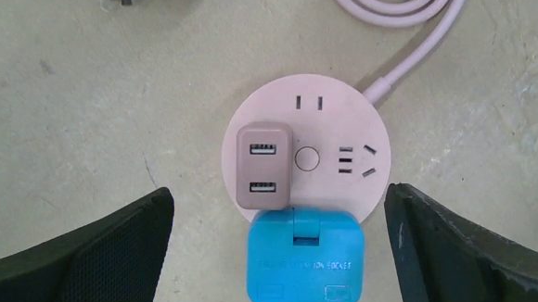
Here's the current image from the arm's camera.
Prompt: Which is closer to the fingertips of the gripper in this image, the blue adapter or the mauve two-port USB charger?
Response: The mauve two-port USB charger.

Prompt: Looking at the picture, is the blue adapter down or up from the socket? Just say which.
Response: Down.

